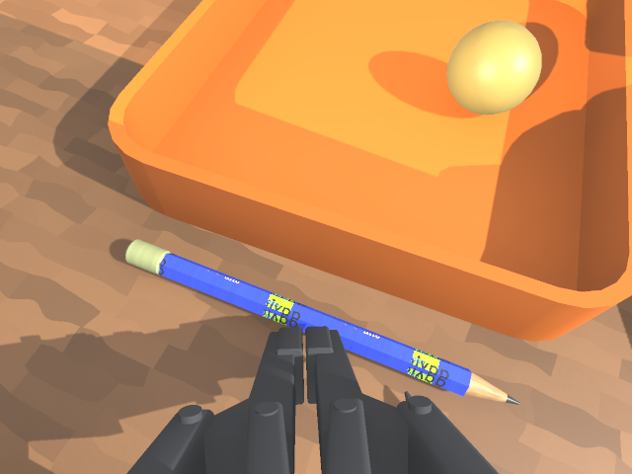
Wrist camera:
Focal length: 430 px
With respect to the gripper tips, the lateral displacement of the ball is 8.0 cm to the right.
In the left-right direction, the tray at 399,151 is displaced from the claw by 4.4 cm to the right.
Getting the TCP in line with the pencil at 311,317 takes 0.3 cm to the right and 0.8 cm up.
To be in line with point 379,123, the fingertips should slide 3.6 cm to the right.
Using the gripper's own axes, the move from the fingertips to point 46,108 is 11.8 cm to the left, 8.6 cm up and 8.1 cm forward.
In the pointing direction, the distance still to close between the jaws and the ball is 5.3 cm.
